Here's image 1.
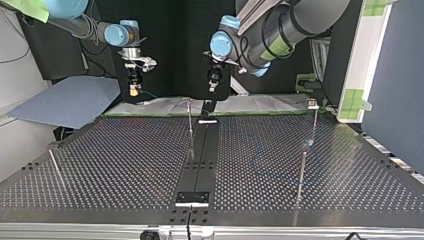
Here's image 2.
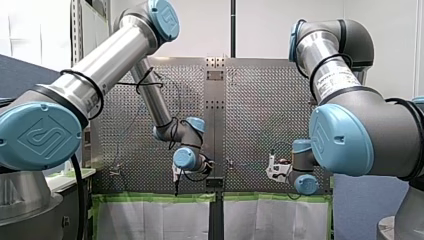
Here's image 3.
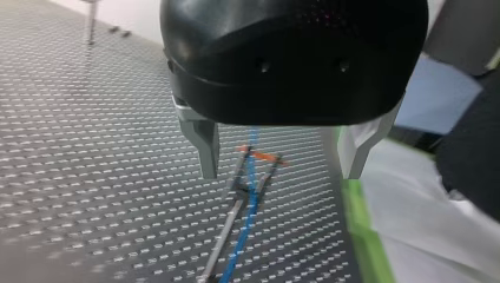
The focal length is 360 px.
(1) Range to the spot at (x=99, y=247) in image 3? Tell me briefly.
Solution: About 351 mm from the camera.
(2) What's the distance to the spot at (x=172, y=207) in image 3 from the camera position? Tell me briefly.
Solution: Roughly 431 mm.
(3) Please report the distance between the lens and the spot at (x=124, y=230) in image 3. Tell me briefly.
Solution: 379 mm, roughly.
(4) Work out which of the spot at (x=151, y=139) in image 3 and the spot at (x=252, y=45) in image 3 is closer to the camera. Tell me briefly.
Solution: The nearer one is the spot at (x=252, y=45) in image 3.
